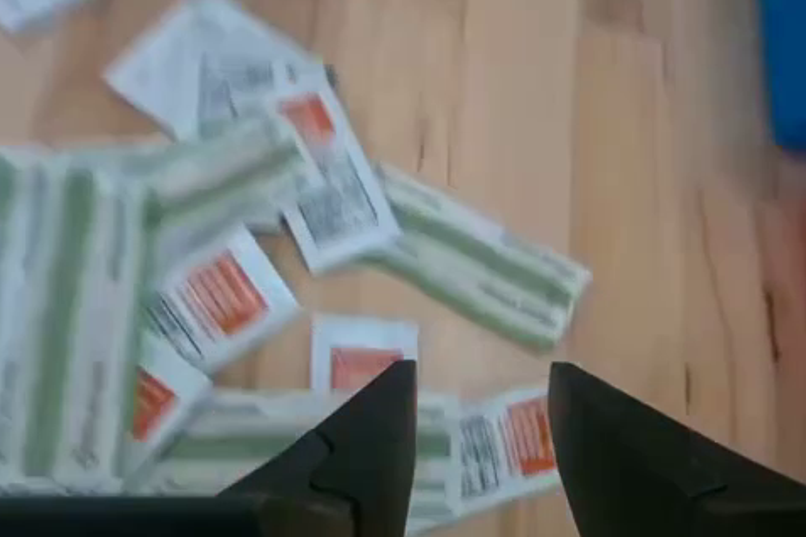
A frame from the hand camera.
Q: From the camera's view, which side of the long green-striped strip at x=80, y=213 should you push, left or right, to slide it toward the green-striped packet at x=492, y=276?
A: Left.
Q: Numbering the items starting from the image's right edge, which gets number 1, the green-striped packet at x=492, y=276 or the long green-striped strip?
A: The green-striped packet.
